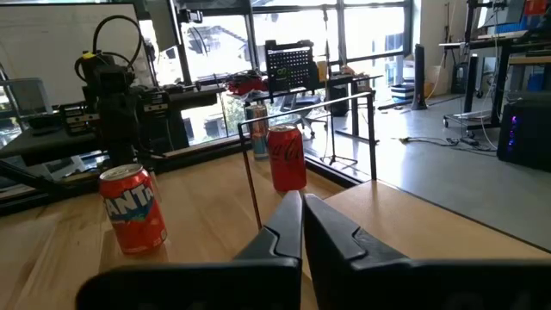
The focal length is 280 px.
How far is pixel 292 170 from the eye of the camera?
0.508 metres

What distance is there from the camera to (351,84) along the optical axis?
3.339 m

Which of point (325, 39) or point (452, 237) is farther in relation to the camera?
point (325, 39)

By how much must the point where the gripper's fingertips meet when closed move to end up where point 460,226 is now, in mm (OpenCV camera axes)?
(191, 61, 202)

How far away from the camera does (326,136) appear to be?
371.2 cm

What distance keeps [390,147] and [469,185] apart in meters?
1.053

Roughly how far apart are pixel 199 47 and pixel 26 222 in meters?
3.377

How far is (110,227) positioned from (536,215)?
224.0 centimetres

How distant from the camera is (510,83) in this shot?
273.4cm

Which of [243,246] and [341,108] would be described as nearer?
[243,246]

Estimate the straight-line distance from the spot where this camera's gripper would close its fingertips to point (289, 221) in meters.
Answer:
0.034

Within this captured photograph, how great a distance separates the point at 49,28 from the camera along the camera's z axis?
1.963 meters

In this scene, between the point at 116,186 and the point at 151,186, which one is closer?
the point at 116,186

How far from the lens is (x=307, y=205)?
0.089 meters

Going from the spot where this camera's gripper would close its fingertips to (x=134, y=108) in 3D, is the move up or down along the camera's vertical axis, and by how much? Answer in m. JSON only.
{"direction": "up", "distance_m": 0.104}

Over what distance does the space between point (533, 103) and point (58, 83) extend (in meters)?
3.584

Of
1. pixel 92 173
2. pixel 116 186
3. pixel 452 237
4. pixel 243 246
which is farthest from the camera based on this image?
pixel 92 173

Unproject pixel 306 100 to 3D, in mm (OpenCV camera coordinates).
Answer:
(360, -765, 3866)

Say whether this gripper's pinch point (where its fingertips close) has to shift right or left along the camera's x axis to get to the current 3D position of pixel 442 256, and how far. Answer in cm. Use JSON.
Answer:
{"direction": "right", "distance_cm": 14.9}

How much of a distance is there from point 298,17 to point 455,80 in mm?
3113

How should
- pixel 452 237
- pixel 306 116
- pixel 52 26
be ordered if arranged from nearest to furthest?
1. pixel 452 237
2. pixel 52 26
3. pixel 306 116

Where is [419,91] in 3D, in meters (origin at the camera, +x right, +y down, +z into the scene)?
(2.172, -1.002, 4.354)

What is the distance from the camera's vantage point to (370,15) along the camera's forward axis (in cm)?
444.4

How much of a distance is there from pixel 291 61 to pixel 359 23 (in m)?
2.516

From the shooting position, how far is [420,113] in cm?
418.7

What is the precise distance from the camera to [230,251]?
39.1cm

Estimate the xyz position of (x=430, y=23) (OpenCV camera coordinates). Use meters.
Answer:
(2.508, -2.209, 4.635)
